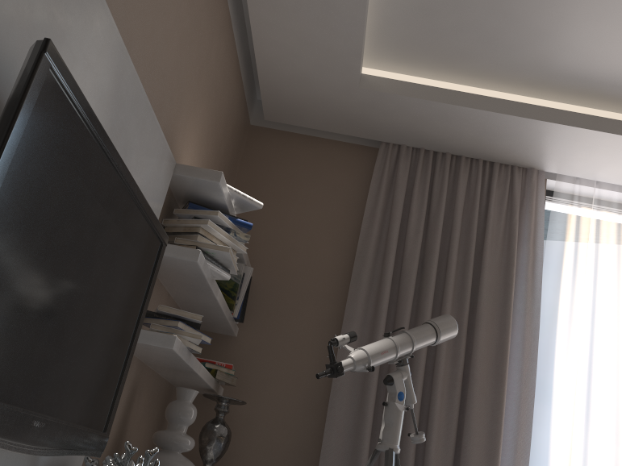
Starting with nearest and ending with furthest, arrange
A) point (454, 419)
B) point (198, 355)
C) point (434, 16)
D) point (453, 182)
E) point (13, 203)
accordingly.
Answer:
point (13, 203)
point (434, 16)
point (454, 419)
point (198, 355)
point (453, 182)

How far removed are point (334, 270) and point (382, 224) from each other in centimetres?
38

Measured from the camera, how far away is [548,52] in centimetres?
337

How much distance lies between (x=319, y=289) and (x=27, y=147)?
9.00 feet

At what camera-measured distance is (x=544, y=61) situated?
3.44m

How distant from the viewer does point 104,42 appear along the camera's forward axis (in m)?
1.92

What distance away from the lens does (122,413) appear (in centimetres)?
290

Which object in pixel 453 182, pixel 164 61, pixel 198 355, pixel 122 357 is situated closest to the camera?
pixel 122 357

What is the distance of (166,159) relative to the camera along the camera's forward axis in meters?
2.65

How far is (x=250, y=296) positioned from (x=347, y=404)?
0.80 meters

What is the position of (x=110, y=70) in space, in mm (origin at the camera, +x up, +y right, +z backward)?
(453, -554, -1994)

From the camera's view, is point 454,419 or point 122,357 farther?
point 454,419

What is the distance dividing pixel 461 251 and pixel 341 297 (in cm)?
72

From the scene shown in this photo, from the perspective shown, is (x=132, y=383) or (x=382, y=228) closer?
(x=132, y=383)

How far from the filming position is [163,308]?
8.87 feet

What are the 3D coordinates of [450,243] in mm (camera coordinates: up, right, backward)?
(-57, 780, -3931)

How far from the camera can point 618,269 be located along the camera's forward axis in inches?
154

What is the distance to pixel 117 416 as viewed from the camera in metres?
2.84

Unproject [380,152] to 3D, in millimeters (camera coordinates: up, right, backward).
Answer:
(477, 413, -4183)

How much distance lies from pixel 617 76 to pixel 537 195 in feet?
2.91

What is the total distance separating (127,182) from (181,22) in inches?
39.8

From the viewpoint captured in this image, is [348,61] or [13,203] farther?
[348,61]

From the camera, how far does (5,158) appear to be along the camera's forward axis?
127 centimetres
